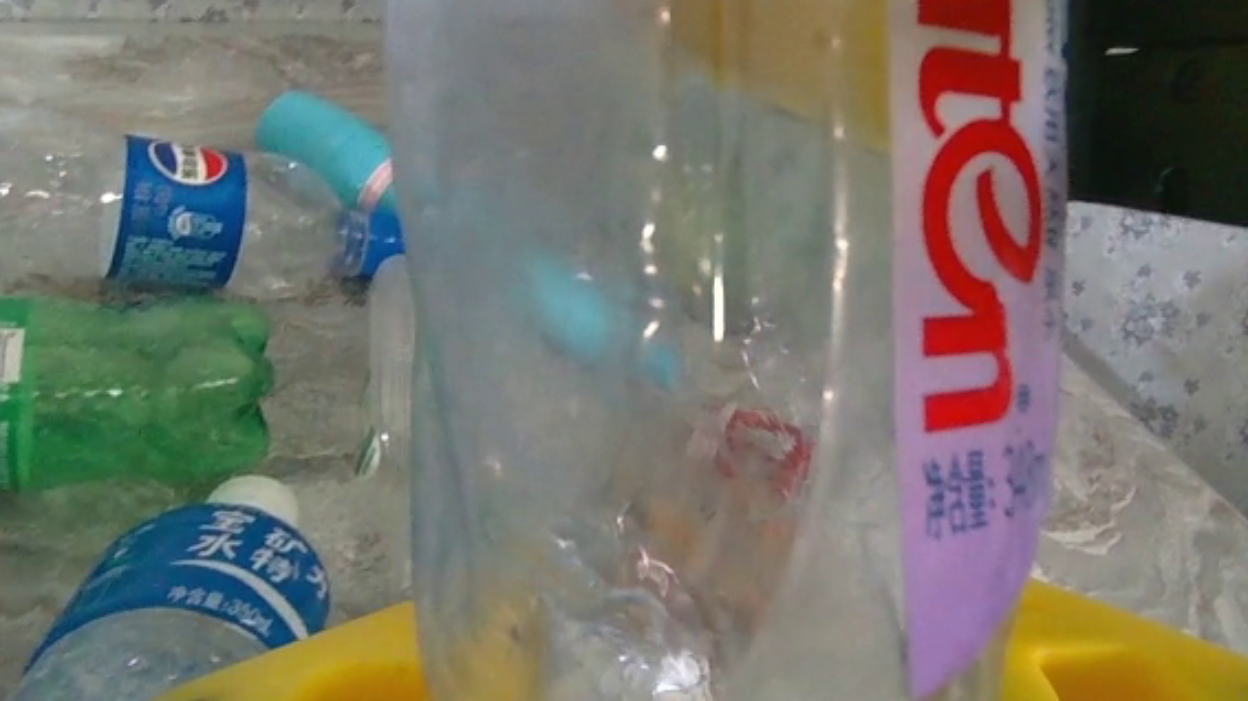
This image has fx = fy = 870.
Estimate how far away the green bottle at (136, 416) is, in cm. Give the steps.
Real size ≈ 5.5 cm
Edges: (136, 307), (136, 477)
Size in the image = 477 − 307 = 170 px
Distance = focal length × real size ÷ size in the image = 870 × 5.5 ÷ 170 = 28.1 cm
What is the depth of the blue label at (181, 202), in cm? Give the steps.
Real size ≈ 5.4 cm
Edges: (170, 283), (190, 145)
Size in the image = √((190 − 170)² + (283 − 145)²) = 139 px
Distance = focal length × real size ÷ size in the image = 870 × 5.4 ÷ 139 = 33.8 cm
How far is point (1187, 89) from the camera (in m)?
0.123
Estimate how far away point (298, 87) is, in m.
0.490
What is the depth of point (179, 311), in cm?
28.6
